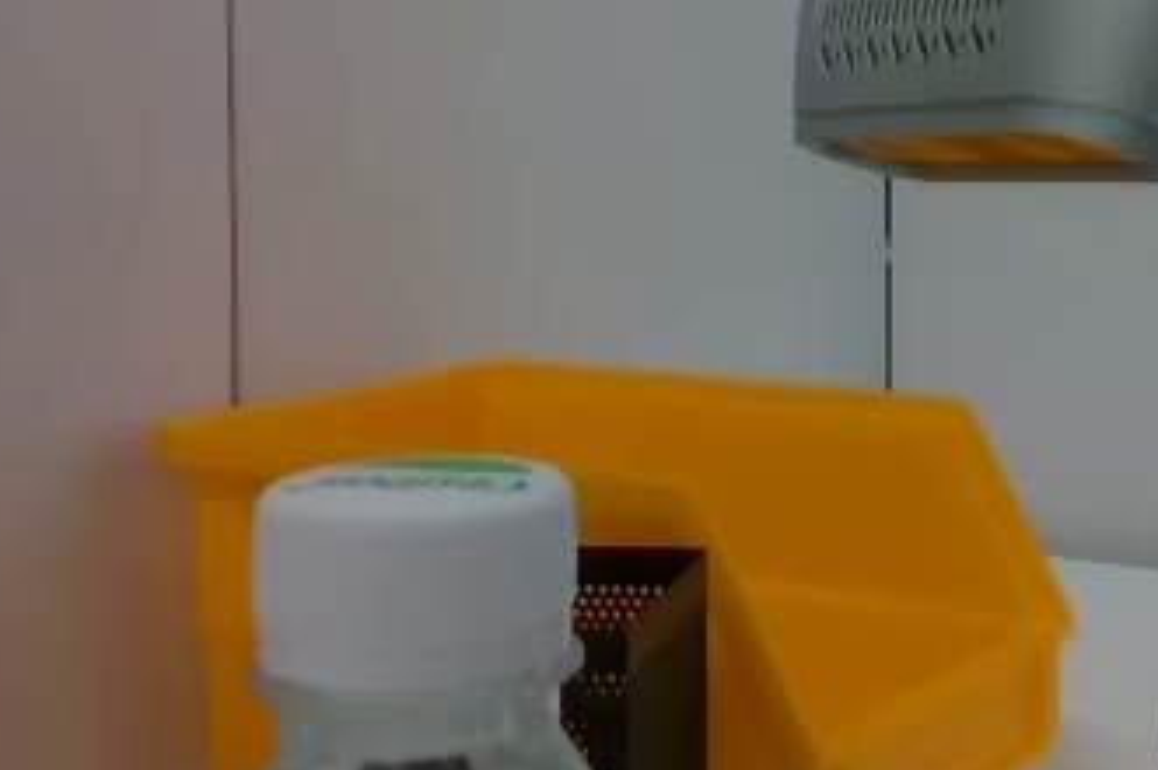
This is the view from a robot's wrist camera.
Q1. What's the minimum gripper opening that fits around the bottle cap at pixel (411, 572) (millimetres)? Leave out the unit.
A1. 31

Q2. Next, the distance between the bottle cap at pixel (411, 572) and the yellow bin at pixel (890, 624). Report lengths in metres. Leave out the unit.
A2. 0.432

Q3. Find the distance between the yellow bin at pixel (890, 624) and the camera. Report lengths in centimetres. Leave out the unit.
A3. 61.7

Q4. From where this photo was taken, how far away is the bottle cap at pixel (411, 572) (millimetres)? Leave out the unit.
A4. 201

